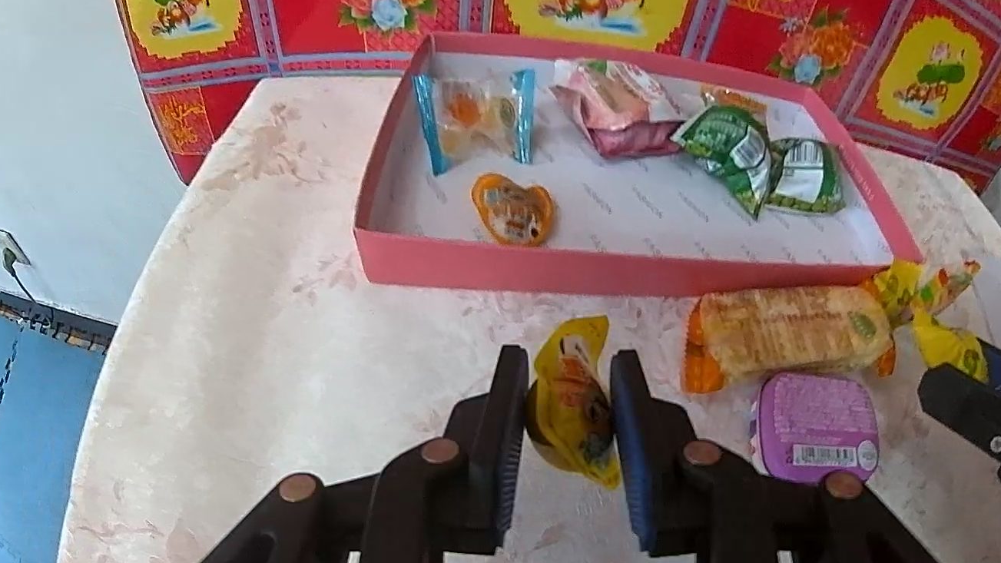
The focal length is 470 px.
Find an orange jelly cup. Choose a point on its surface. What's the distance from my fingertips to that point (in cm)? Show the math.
Where the fingertips would meet: pixel (562, 362), depth ~ 13.1 cm
Orange jelly cup: pixel (512, 210), depth ~ 19.9 cm
Ahead = object depth - fingertip depth = 19.9 - 13.1 = 6.8 cm
Right of the fingertips ~ -2.2 cm
Down from the fingertips ~ -4.7 cm
Distance = sqrt(ahead**2 + right**2 + down**2) = sqrt(6.8**2 + (-2.2)**2 + (-4.7)**2) = 8.6 cm
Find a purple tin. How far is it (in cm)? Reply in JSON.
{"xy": [813, 425], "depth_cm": 15.1}
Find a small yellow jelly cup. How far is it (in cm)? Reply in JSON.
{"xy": [572, 399], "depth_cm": 10.4}
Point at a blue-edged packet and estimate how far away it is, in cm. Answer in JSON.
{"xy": [475, 120], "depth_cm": 22.2}
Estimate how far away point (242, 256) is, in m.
0.18
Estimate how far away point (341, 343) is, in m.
0.16
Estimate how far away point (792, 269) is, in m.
0.19
